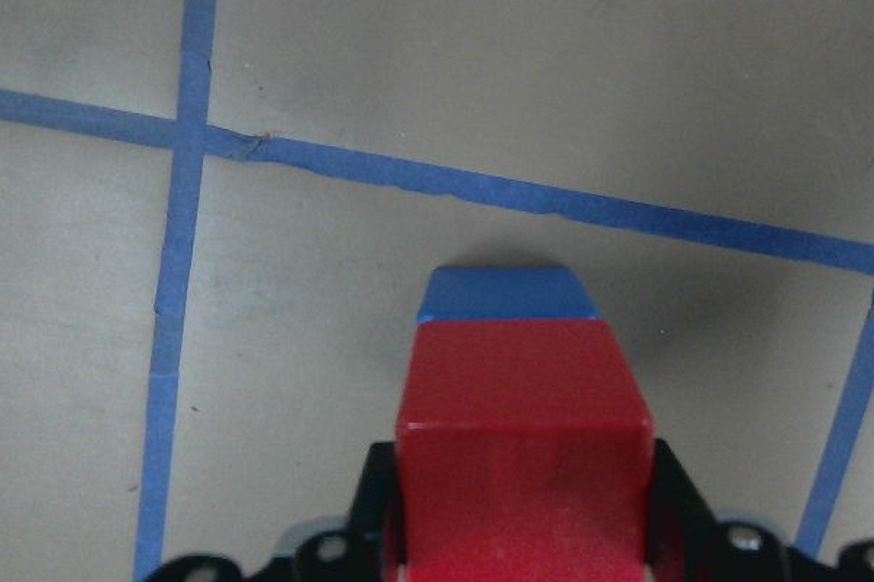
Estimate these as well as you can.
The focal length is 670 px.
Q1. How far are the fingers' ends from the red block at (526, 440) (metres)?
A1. 0.029 m

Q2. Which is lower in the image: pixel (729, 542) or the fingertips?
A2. pixel (729, 542)

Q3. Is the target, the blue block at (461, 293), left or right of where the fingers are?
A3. left

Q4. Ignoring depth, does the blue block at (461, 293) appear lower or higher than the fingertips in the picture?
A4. higher

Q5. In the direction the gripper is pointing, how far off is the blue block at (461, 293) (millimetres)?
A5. 44 mm

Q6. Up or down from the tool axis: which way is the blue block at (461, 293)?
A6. up

